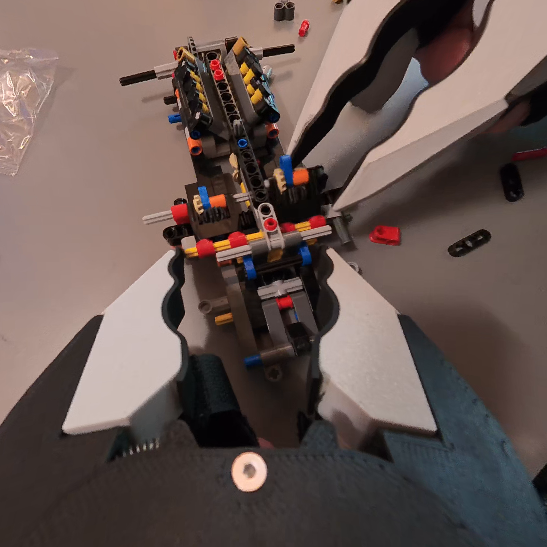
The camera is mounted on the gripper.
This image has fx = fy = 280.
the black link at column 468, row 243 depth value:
16.7 centimetres
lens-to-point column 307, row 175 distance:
14.2 centimetres
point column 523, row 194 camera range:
17.3 centimetres
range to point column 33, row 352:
14.2 centimetres
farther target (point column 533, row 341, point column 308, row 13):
Point column 308, row 13
